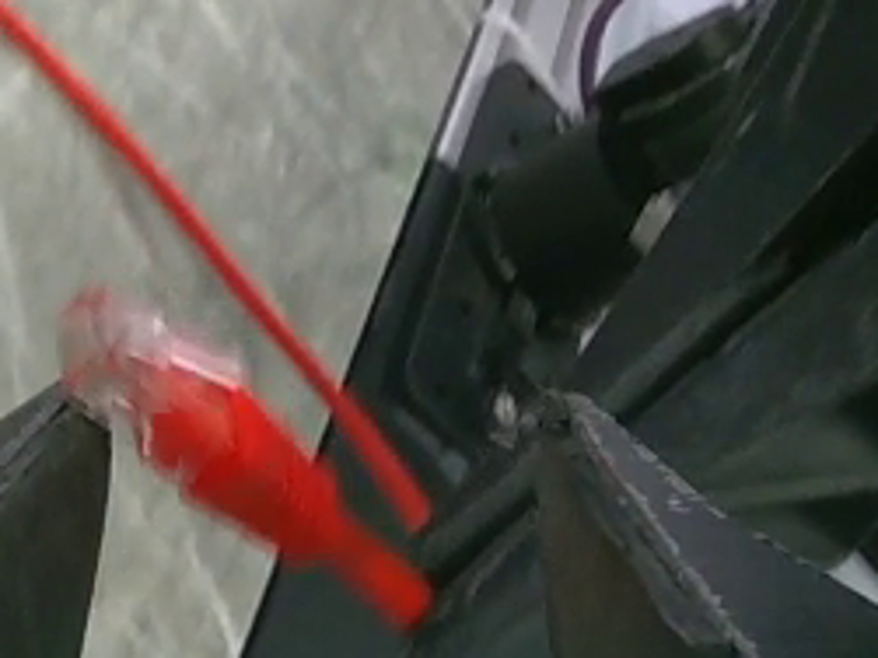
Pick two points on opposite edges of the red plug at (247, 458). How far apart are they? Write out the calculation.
True span ≈ 1.2 cm
Opposite edges: (205, 505), (278, 425)
Apparent span = √((278 - 205)² + (505 - 425)²) = 108 px
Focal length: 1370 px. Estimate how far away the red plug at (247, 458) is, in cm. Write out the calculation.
Depth = focal length · true span / apparent span = 1370 · 1.2 / 108 = 15.2 cm
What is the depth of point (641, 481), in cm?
11.3
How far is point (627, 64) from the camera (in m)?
0.433
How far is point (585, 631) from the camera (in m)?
0.117
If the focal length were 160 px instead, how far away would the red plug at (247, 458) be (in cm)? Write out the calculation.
Depth = focal length · true span / apparent span = 160 · 1.2 / 108 = 1.8 cm
